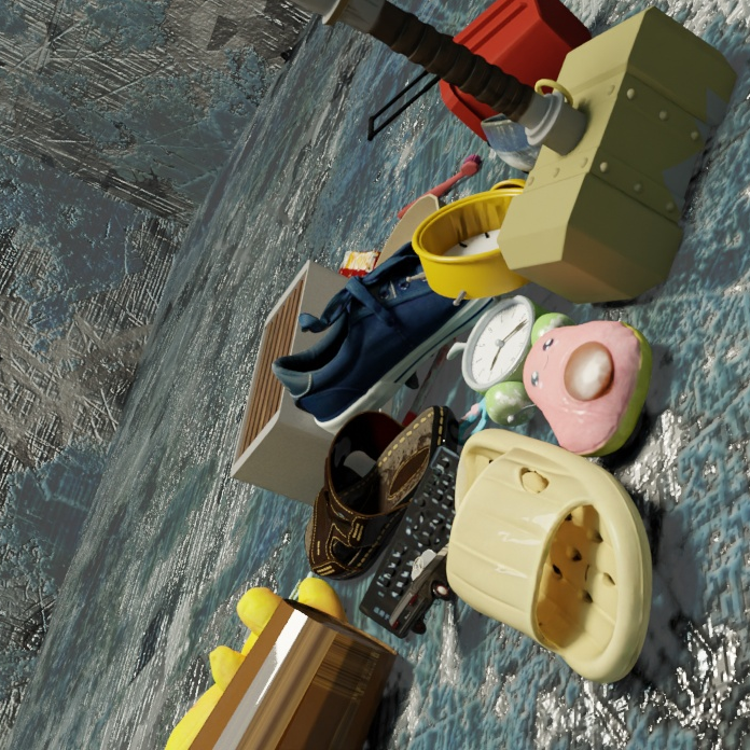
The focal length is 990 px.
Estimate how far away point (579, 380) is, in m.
0.620
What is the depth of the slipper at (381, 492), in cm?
87.5
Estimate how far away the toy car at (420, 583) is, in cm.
70.8
